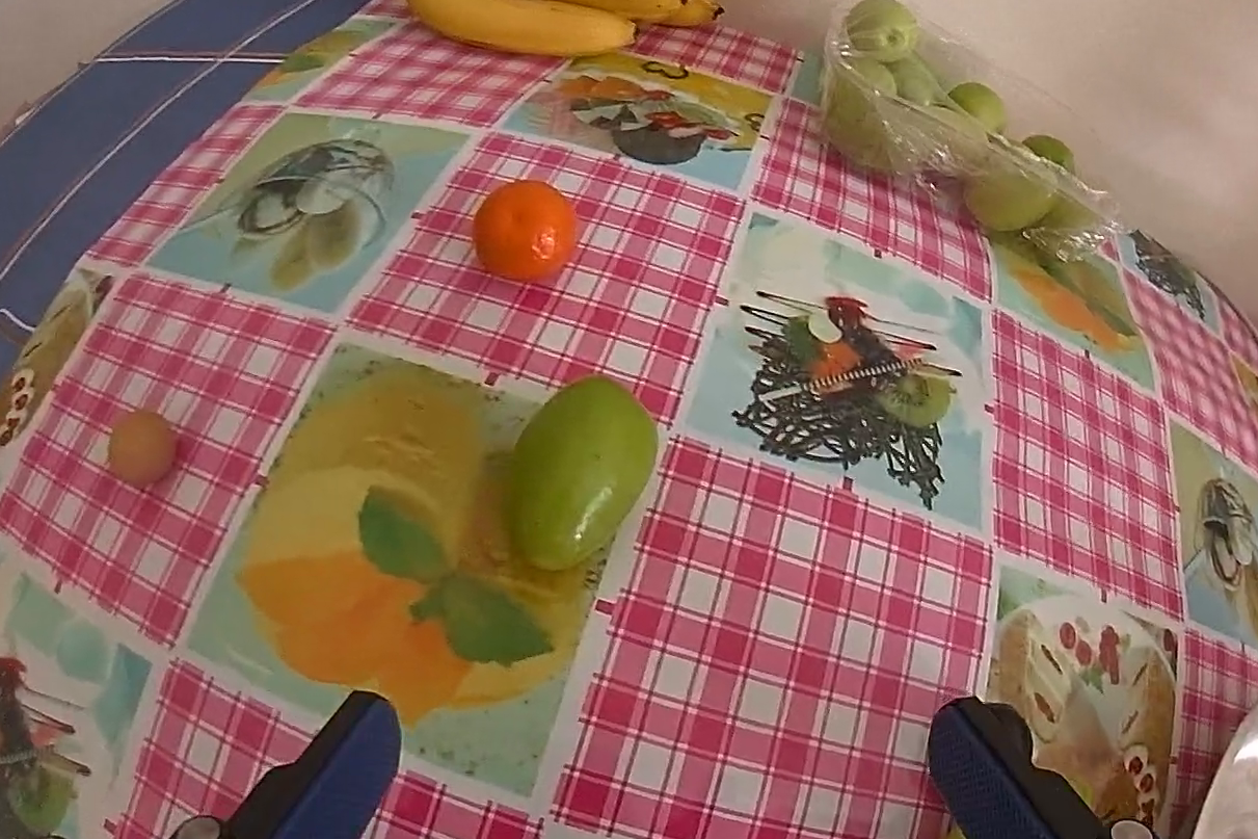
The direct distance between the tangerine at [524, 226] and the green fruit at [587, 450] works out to nine centimetres.
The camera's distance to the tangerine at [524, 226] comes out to twenty centimetres.
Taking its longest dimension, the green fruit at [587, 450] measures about five centimetres.
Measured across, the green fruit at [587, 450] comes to three centimetres.
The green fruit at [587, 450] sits sixteen centimetres from the camera.
